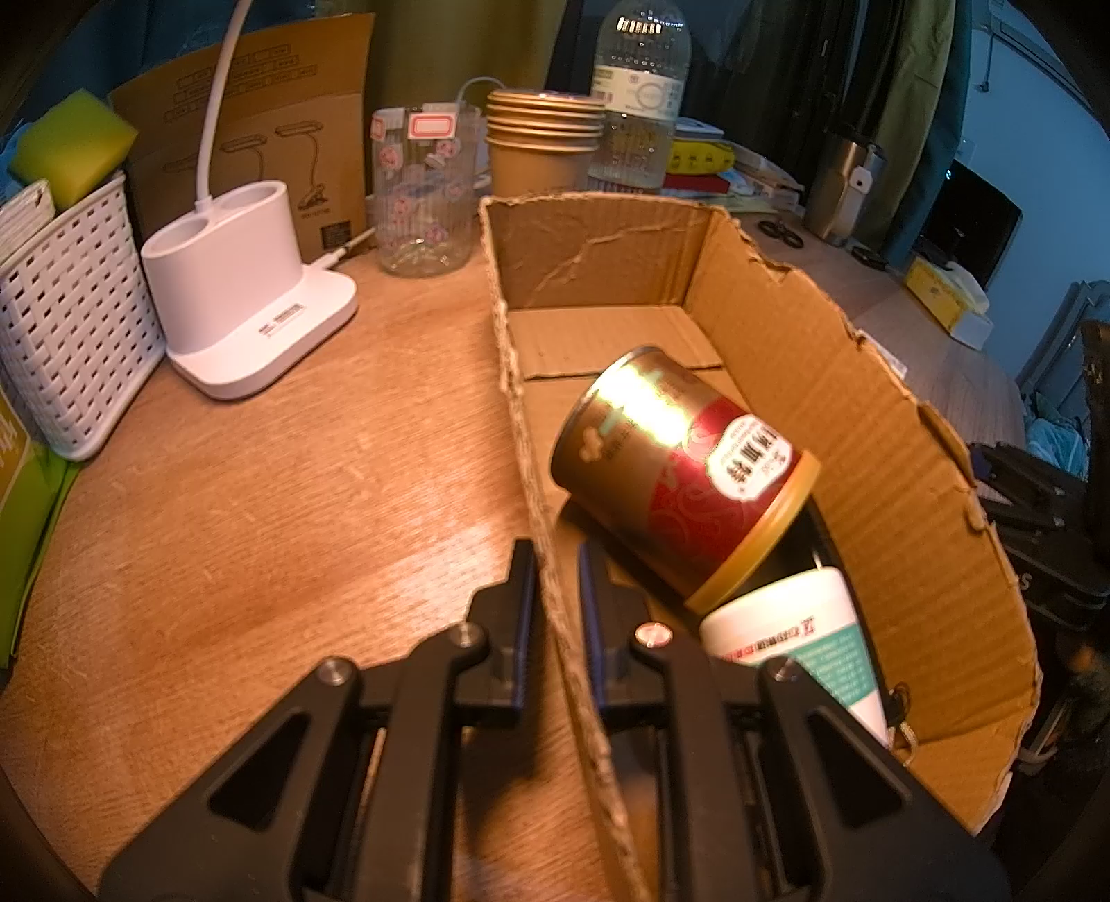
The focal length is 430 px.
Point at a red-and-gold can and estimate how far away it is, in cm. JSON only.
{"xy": [680, 471], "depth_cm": 9.9}
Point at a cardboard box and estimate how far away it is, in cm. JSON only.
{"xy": [591, 277], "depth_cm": 21.1}
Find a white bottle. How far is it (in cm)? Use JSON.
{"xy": [649, 92], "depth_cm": 19.2}
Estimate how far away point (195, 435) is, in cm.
14.3
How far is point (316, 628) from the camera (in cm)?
10.9
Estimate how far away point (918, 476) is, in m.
0.100
